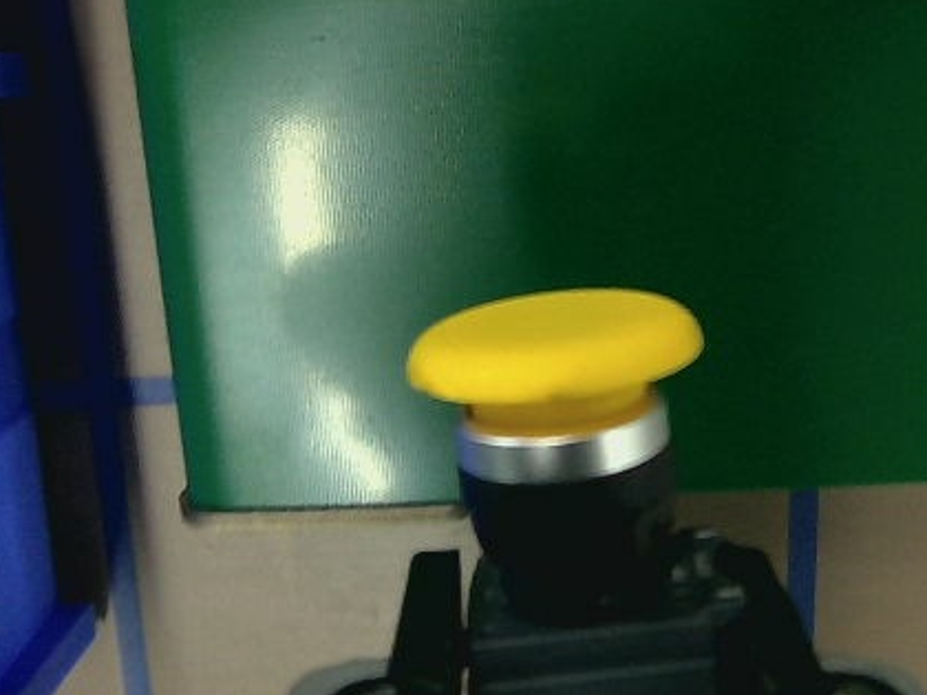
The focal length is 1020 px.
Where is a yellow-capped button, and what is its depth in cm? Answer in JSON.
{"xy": [563, 360], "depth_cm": 13.8}
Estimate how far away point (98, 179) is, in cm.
33.6
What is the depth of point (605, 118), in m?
0.259
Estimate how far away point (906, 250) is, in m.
0.264
